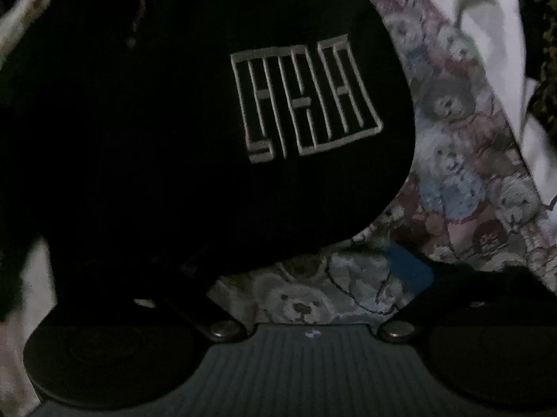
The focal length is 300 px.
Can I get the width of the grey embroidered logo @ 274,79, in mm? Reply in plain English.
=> The grey embroidered logo @ 274,79 has a width of 79 mm.
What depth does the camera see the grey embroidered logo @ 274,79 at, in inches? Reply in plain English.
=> From the lens, the grey embroidered logo @ 274,79 is about 7.1 in away.
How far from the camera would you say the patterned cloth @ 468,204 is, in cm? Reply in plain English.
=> The estimated depth of the patterned cloth @ 468,204 from the camera is 15.6 cm.
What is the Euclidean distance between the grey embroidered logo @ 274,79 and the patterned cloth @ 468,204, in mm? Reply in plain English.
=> The grey embroidered logo @ 274,79 and the patterned cloth @ 468,204 sit about 142 mm from each other.
